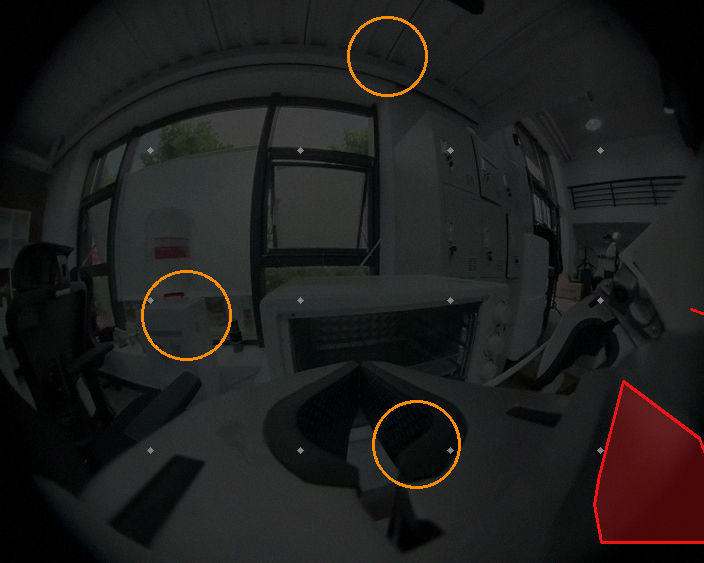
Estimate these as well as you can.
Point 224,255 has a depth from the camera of 1.051 m.
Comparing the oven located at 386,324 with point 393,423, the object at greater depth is the oven located at 386,324.
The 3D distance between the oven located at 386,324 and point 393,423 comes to 0.423 m.
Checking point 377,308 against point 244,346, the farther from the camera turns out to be point 244,346.
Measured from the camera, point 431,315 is 0.393 m away.
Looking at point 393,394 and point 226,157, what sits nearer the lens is point 393,394.
